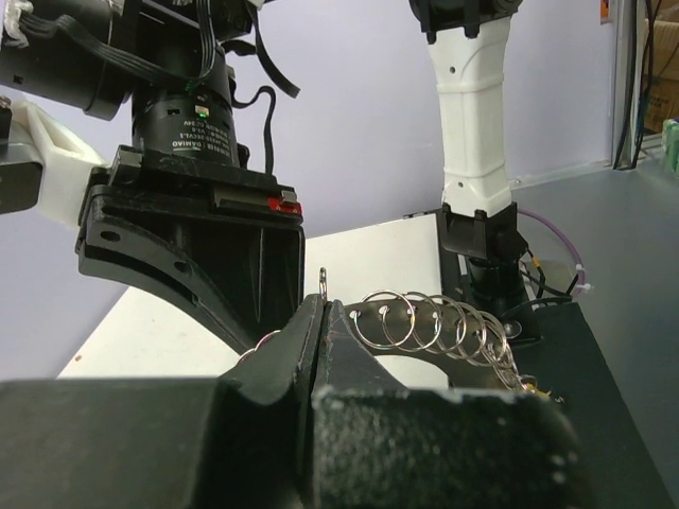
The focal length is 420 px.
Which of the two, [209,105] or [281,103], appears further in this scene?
[281,103]

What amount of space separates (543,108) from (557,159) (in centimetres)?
10.1

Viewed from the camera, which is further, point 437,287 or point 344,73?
point 344,73

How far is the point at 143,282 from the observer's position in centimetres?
19.8

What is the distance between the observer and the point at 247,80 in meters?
0.733

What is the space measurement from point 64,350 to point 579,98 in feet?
3.363

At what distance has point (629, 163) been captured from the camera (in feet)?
2.266

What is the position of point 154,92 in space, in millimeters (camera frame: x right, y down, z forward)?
(-96, -87, 217)

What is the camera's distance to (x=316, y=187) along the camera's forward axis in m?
0.844

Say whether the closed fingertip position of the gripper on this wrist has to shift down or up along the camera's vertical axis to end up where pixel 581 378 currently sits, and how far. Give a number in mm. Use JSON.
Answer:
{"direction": "down", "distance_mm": 107}

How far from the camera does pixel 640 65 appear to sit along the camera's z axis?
60.8cm

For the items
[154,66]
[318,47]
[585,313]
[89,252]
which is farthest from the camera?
[318,47]

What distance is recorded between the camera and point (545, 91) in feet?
2.221

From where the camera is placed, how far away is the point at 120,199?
0.172 meters

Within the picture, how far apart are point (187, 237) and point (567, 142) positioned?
28.95 inches

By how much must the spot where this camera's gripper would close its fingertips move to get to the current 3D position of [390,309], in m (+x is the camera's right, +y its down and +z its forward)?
(0.027, 0.003, 0.020)

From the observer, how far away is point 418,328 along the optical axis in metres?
0.171

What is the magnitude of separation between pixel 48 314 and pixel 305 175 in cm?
55.1

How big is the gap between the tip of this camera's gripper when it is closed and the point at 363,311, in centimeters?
2.4

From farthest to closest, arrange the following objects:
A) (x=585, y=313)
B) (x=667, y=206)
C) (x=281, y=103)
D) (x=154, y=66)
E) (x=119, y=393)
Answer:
1. (x=281, y=103)
2. (x=667, y=206)
3. (x=585, y=313)
4. (x=154, y=66)
5. (x=119, y=393)

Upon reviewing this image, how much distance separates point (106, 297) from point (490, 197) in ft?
2.701

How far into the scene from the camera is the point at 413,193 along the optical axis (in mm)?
824

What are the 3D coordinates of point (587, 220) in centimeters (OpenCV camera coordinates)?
(37.9, -5.9, 62.6)

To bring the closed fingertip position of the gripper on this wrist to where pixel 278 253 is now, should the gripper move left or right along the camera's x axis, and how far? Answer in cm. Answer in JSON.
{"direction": "left", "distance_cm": 2.6}

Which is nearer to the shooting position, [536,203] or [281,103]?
[536,203]

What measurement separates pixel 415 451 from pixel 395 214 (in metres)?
0.844

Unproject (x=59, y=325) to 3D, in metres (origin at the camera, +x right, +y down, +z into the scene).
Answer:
(-0.531, 0.126, 0.790)
